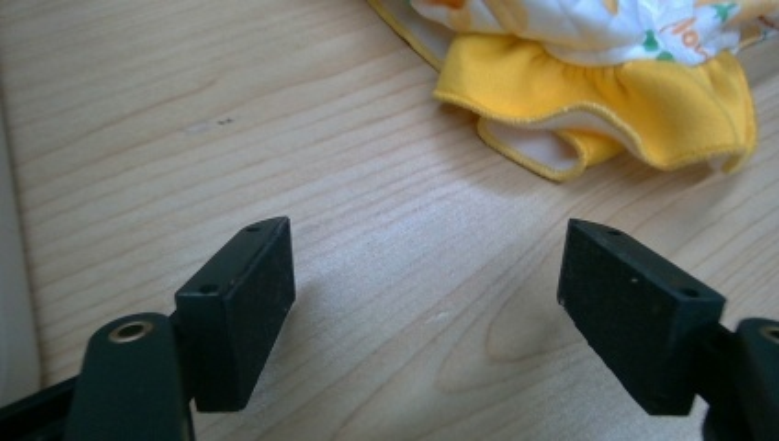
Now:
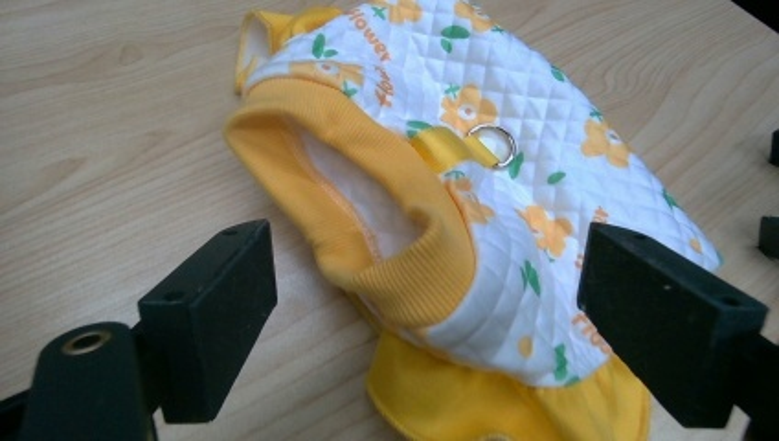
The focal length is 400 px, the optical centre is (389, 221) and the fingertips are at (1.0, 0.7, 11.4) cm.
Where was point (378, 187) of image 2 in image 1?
out of view
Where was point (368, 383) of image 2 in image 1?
[435, 90]
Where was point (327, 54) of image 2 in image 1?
out of view
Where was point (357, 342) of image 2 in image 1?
[424, 79]
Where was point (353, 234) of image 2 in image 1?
out of view
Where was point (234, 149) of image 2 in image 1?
out of view
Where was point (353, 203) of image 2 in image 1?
out of view
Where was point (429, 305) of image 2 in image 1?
out of view
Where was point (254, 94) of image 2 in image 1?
out of view
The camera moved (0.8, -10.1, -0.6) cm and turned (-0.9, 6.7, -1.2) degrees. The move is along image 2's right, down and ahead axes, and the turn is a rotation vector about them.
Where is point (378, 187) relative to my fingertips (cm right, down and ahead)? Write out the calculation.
Same point in image 1: out of view, so can't triangulate
Depth ≈ 13.7 cm
Right of the camera = (x - centre x) × depth / focal length = (378 - 389) × 13.7 / 400 = -0.4 cm
Down from the camera = (y - centre y) × depth / focal length = (187 - 221) × 13.7 / 400 = -1.2 cm
Offset = (right, down, depth) - fingertips = (-0.4, -1.2, 13.7) - (1.0, 0.7, 11.4) = (-1.4, -1.9, 2.3) cm
If I closed now, would that point be between the fingertips? no
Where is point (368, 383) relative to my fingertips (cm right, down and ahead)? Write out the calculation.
Same point in image 1: (435, 90)
Lens distortion: small
Corrected for the turn = (435, 90) rotated by (0.9, -6.7, 1.2) degrees = (391, 84)
Shift in y = 84 - 383 = -299 px
Pixels from centre = 84 - 221 = -137 px
Depth = (focal length × move down - pixels from centre × move ahead) / shift = (400 × (-10.1) - (-137) × (-0.6)) / (-299) = (-4040 - 82.2) / (-299) = -4122.2 / (-299) = 13.8 cm
Right of the camera = (x - centre x) × depth / focal length = (368 - 389) × 13.8 / 400 = -0.7 cm
Down from the camera = (y - centre y) × depth / focal length = (383 - 221) × 13.8 / 400 = 5.6 cm
Offset = (right, down, depth) - fingertips = (-0.7, 5.6, 13.8) - (1.0, 0.7, 11.4) = (-1.7, 4.9, 2.4) cm
If I closed now, would that point be between the fingertips? no
